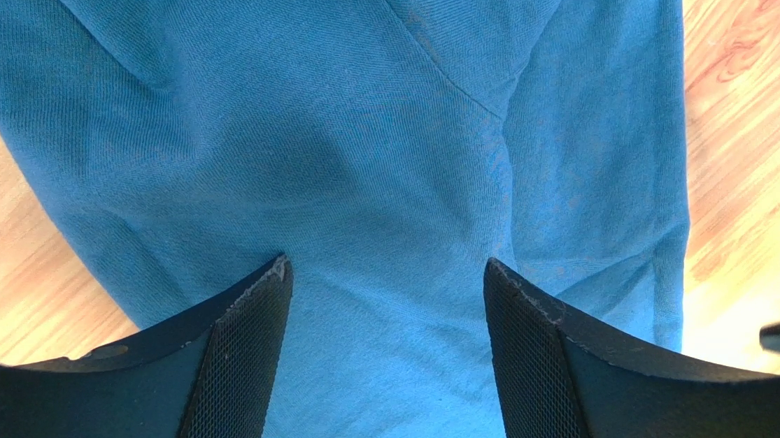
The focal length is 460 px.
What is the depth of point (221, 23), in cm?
11.8
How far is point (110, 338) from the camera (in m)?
0.141
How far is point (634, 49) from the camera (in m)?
0.167
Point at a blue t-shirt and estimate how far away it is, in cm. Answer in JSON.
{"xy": [392, 114], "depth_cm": 14.1}
